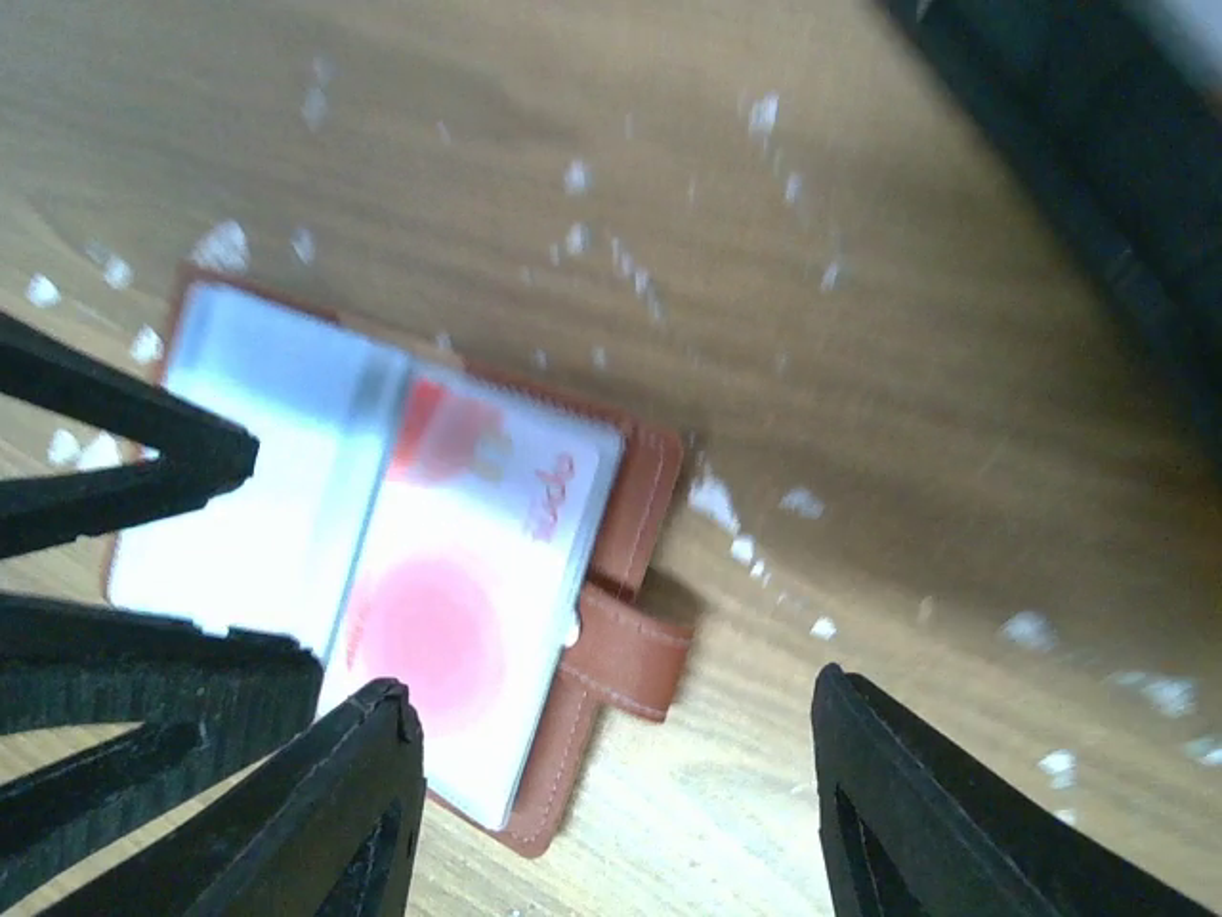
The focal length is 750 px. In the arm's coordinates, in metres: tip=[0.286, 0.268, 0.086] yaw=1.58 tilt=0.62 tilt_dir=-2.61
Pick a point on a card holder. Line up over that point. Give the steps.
Card holder: at (625, 660)
Spot straight below the gripper: (728, 632)
Offset right in the picture ≈ -0.020 m
Offset up in the picture ≈ -0.005 m
Picture right, in the arm's axes = (cos(yaw), sin(yaw)) = (cos(1.58), sin(1.58)) = (-0.009, 1.000)
Picture up, in the arm's axes = (-sin(yaw), cos(yaw)) = (-1.000, -0.009)
Move = offset right · picture right + offset up · picture up = -0.020 · (-0.009, 1.000) + (-0.005) · (-1.000, -0.009) = (0.005, -0.020) m
New position = tip + move = (0.286, 0.268) + (0.005, -0.020) = (0.291, 0.248) m
Length of the move = √(0.005² + (-0.020)²) = 0.021 m
Lined up before moving (within 0.02 m)? 0.021 ≥ 0.02, so no
